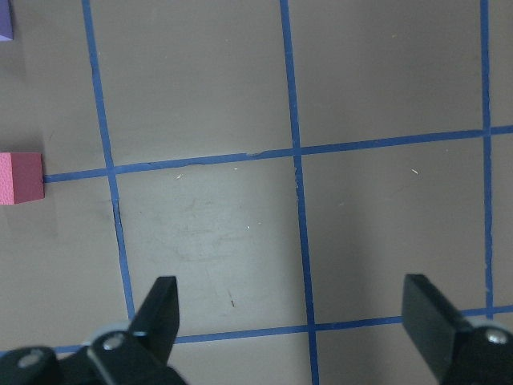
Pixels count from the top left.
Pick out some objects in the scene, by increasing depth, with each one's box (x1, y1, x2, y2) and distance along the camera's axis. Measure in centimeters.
- pink block: [0, 152, 44, 205]; 44.2 cm
- purple block: [0, 0, 13, 42]; 44.8 cm

